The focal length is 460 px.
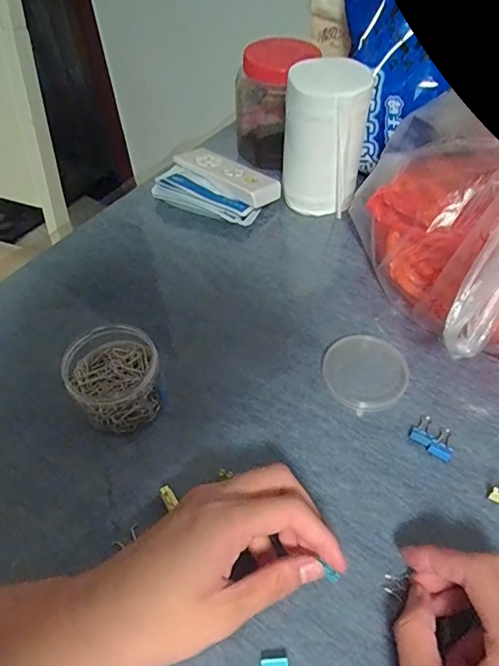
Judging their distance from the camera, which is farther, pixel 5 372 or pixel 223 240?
pixel 223 240

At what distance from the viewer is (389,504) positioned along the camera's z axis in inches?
12.60

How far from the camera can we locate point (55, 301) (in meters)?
0.435

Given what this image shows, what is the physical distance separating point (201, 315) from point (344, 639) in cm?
27.5

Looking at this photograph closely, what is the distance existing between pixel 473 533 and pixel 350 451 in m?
0.094

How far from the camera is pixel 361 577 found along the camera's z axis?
0.958 feet

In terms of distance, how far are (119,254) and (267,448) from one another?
25.9 centimetres

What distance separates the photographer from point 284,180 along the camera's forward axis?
52.0cm

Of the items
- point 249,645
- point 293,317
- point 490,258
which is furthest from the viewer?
point 293,317

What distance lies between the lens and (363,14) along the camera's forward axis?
481 millimetres

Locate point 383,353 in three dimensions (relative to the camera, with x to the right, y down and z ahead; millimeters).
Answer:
(114, 17, 392)

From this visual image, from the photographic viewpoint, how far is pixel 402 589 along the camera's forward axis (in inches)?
11.27

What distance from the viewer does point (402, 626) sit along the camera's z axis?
252mm

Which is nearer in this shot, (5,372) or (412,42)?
(5,372)

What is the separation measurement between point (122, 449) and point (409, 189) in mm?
330

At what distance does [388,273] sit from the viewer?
42.6 centimetres

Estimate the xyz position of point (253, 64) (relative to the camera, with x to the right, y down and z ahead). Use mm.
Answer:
(5, -295, 509)

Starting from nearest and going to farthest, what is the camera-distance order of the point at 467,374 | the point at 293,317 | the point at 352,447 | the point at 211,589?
the point at 211,589 → the point at 352,447 → the point at 467,374 → the point at 293,317

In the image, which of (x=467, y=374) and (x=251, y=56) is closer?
(x=467, y=374)

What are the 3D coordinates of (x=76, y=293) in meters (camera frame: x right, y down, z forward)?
(-0.166, -0.038, 0.444)

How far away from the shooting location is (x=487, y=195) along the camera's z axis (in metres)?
0.353

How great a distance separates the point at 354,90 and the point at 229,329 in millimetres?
254

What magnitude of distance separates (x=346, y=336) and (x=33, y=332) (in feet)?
0.929
